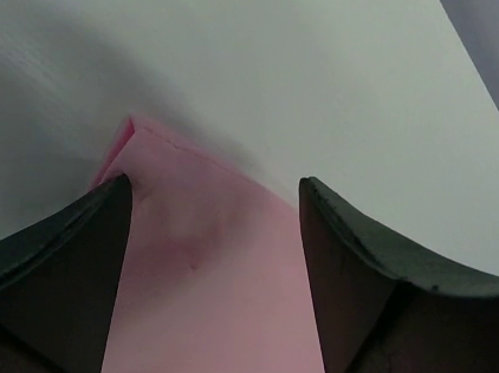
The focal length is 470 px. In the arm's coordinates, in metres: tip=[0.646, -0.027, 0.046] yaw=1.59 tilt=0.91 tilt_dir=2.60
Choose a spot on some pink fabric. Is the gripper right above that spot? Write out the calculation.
Pink fabric: pixel (214, 327)
Where the gripper would land: (183, 170)
Error right in the image: about 0.015 m
Error up in the image: about -0.068 m
Image right, in the arm's axes = (cos(yaw), sin(yaw)) = (cos(1.59), sin(1.59)) = (-0.019, 1.000)
Image up, in the arm's axes = (-sin(yaw), cos(yaw)) = (-1.000, -0.019)
Move = error right * image right + error up * image up = 0.015 * (-0.019, 1.000) + (-0.068) * (-1.000, -0.019) = (0.068, 0.016) m
Target = tip + move = (0.646, -0.027) + (0.068, 0.016) = (0.714, -0.011) m
Length of the move = sqrt(0.068^2 + 0.016^2) = 0.070 m
Lined up (within 0.02 m)? 0.070 >= 0.02, so no
